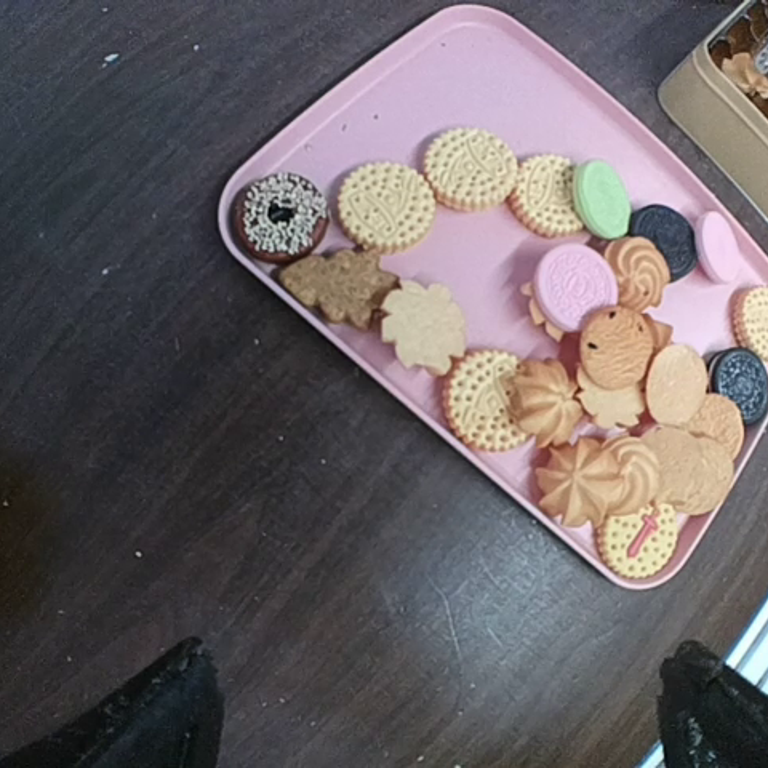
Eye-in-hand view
If the two objects switched spots, which would shift right in the camera's view, the black cookie at pixel (x=656, y=223) or the tan cookie at pixel (x=386, y=200)? -> The tan cookie.
After rotating the picture a whole turn, is the black cookie at pixel (x=656, y=223) on the right or left of the tan cookie at pixel (x=386, y=200)? -> Right.
